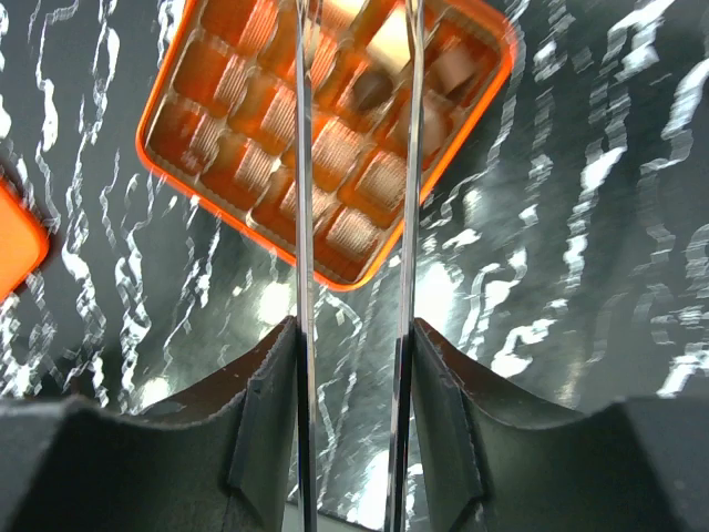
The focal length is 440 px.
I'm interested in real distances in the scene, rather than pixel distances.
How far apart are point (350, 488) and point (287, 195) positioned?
27.2 cm

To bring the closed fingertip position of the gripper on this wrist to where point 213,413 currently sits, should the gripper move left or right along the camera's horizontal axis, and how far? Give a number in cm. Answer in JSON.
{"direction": "left", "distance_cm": 2.1}

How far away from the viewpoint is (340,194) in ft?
1.047

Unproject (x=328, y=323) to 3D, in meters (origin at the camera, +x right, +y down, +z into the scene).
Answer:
(-0.025, 0.043, 0.358)

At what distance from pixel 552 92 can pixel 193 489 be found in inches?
12.14

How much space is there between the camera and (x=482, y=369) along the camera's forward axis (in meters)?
0.096

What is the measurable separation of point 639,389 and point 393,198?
235 millimetres

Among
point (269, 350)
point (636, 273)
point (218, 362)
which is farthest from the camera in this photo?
point (218, 362)

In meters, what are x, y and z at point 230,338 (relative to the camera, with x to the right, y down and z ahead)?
(-0.112, 0.059, 0.380)

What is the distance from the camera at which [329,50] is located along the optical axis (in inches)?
11.23

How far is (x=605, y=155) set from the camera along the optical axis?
11.31 inches

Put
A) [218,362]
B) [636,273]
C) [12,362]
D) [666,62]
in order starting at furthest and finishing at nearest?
[12,362]
[218,362]
[636,273]
[666,62]

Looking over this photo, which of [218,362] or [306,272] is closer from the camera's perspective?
[306,272]

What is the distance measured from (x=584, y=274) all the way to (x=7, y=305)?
1.698 ft

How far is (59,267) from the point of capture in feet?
1.296

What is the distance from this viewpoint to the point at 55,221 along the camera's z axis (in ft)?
1.254

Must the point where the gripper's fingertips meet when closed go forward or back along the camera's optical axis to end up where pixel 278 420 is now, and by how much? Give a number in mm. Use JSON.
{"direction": "back", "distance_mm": 45}

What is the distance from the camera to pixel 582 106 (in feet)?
0.926

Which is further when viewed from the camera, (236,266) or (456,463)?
(236,266)

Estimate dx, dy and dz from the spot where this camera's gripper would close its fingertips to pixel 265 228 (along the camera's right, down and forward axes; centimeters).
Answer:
(-6.1, -4.8, 14.4)

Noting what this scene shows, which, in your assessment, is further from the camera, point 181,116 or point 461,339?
point 461,339

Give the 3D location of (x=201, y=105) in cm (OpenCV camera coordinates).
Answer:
(-11.1, -11.6, 30.4)

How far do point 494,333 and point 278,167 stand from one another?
20.6 centimetres

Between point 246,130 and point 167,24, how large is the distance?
0.099 metres

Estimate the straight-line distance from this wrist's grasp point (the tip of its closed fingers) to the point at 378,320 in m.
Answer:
0.202

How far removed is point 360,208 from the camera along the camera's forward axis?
1.047ft

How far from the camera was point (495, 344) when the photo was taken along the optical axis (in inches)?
13.23
